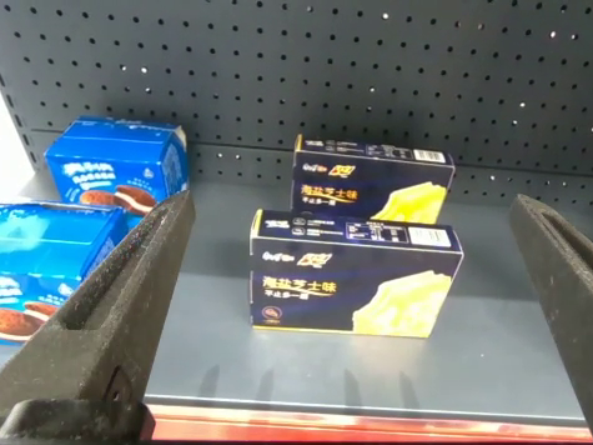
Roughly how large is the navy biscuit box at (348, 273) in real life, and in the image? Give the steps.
True size ≈ 15.9 cm
Endpoints: (251, 267), (452, 281)
Size in pixels = √((452 − 251)² + (281 − 267)²) = 201 px
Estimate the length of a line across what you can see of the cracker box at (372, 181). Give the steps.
True size ≈ 15.6 cm
Endpoints: (294, 173), (447, 190)
Size in pixels = √((447 − 294)² + (190 − 173)²) = 154 px
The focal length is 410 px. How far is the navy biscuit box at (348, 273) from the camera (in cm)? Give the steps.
Distance = focal length × true size / size in pixels = 410 × 15.9 / 201 = 32.4 cm
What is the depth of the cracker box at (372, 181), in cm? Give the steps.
Distance = focal length × true size / size in pixels = 410 × 15.6 / 154 = 41.5 cm
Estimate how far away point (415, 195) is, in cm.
42.0
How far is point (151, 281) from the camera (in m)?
0.093
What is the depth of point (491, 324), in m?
0.386
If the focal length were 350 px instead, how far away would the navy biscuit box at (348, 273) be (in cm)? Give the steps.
Distance = focal length × true size / size in pixels = 350 × 15.9 / 201 = 27.7 cm
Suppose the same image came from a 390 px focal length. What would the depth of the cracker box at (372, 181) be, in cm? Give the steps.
Distance = focal length × true size / size in pixels = 390 × 15.6 / 154 = 39.5 cm
